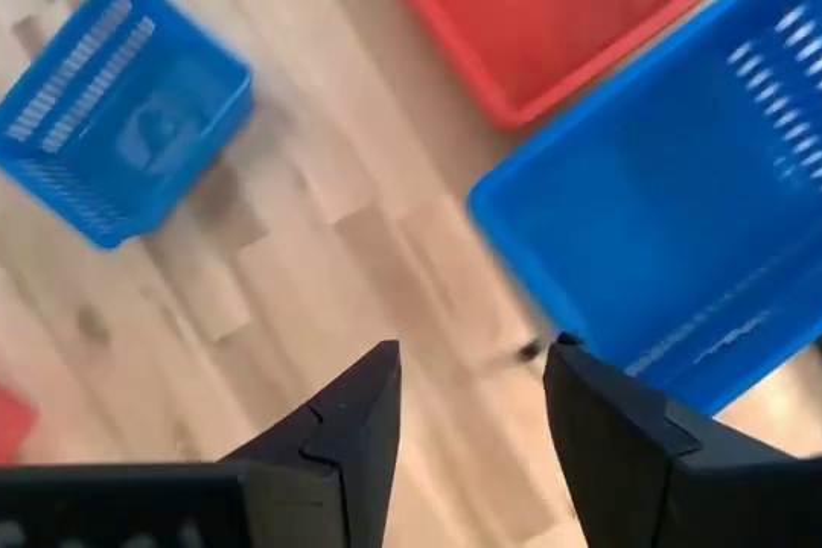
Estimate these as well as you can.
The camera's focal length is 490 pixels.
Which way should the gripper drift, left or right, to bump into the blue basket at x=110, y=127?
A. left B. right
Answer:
A.
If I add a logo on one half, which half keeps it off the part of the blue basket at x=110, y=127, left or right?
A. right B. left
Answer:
A.
